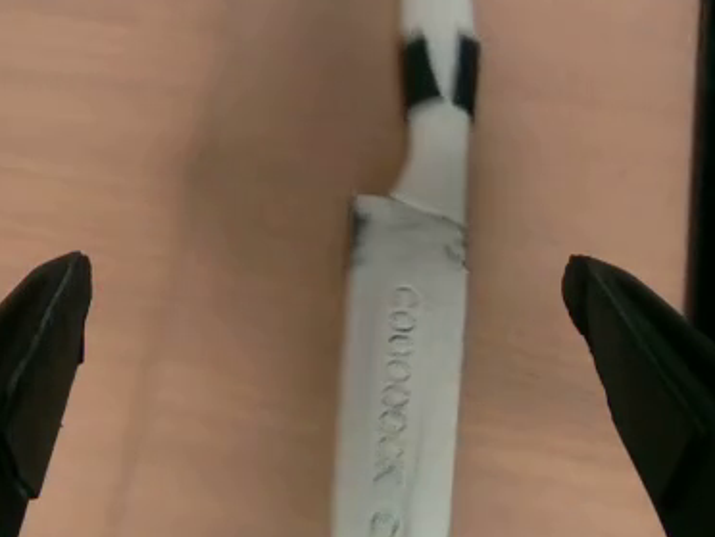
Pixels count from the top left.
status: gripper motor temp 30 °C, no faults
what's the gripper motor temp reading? The gripper motor temperature is 30 °C.
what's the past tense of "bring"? The past tense of "bring" is "brought".
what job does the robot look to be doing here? Probably picking up or placing a knife
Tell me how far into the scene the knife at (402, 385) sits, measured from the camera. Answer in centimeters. 24.6
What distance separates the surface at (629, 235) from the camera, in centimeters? 28.6
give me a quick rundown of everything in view A knife with a silvery blade and a white handle with black markings lies on a light brown wood-look surface. Dark gripper fingers come in from the left and right, and there's a dark strip along the right edge. The blade has stamped lettering, and the image is a bit blurry.
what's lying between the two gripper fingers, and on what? A knife on a wood-look surface
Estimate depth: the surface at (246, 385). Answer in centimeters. 25.5
